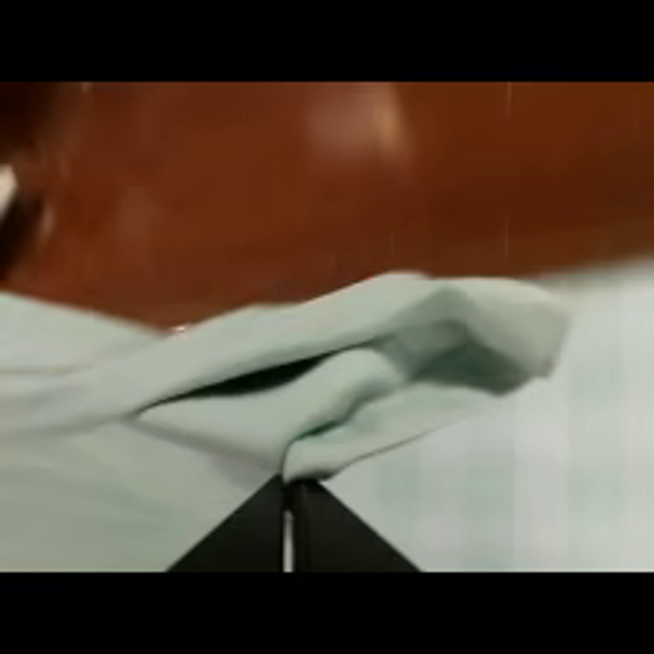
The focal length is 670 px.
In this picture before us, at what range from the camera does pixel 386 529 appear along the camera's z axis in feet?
1.668

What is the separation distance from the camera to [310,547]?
0.517ft

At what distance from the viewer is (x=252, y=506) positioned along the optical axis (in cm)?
16.7

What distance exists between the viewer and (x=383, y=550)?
13.9 cm

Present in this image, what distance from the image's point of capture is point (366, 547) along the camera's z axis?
144mm

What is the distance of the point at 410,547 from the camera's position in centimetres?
49.7

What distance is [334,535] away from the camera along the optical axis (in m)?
0.150
